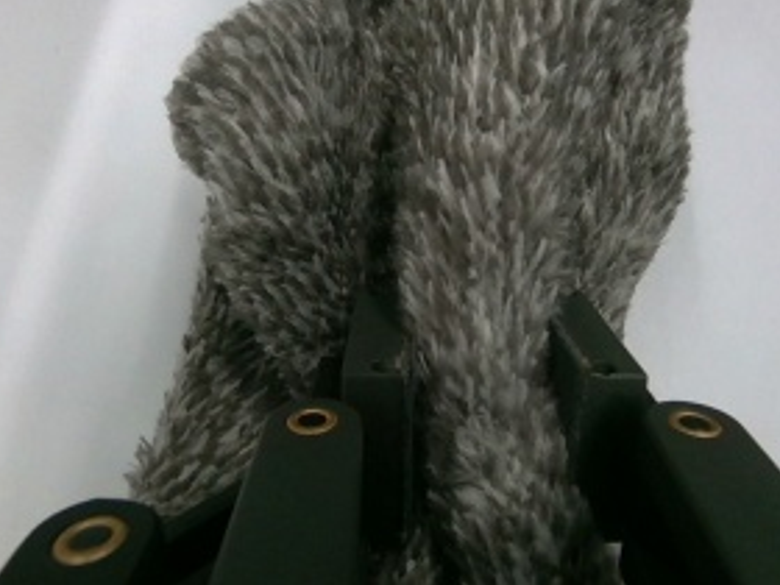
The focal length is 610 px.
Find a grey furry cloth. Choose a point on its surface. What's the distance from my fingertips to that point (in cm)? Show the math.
Where the fingertips would meet: at (464, 324), depth ≈ 11.4 cm
Grey furry cloth: at (430, 118), depth ≈ 8.4 cm
Forward = object depth - fingertip depth = 8.4 - 11.4 = -3.0 cm
Right of the fingertips ≈ -0.7 cm
Down from the fingertips ≈ -3.0 cm
Total distance = sqrt(forward^2 + right^2 + down^2) = sqrt((-3.0)^2 + (-0.7)^2 + (-3.0)^2) = 4.3 cm
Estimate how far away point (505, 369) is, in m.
0.077
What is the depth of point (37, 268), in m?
0.139
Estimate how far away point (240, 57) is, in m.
0.094
